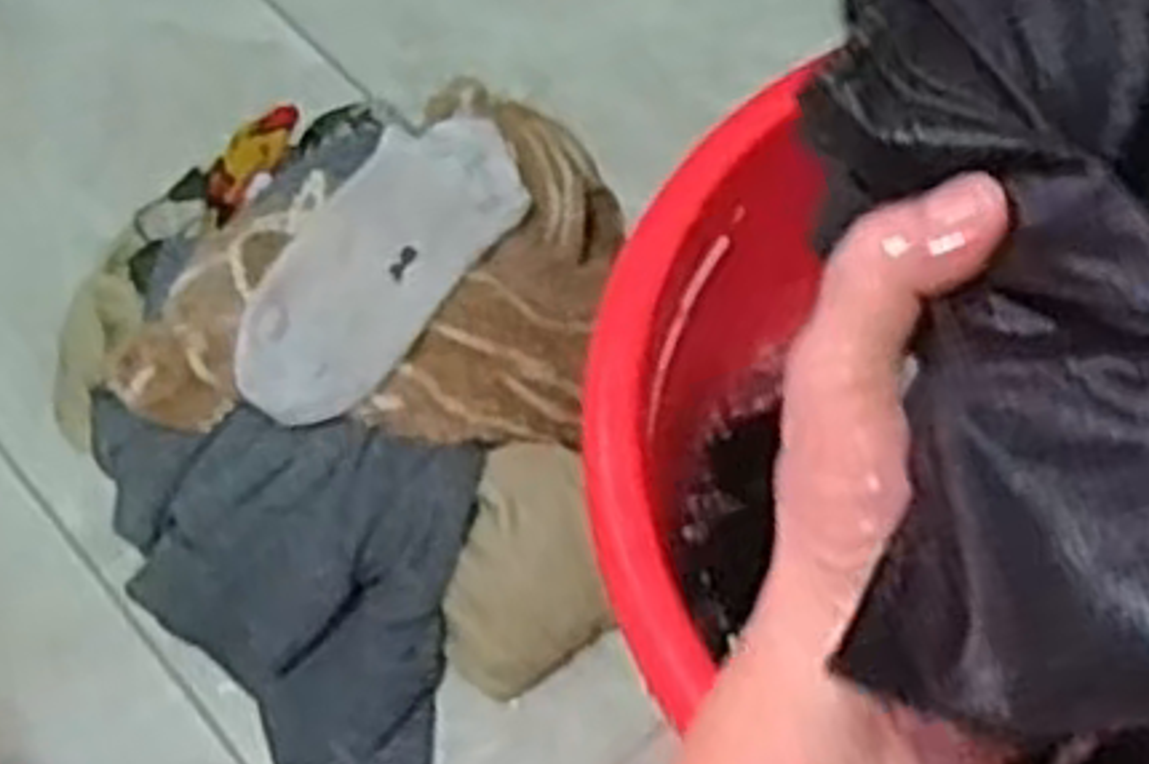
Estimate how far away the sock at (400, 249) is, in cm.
86.7
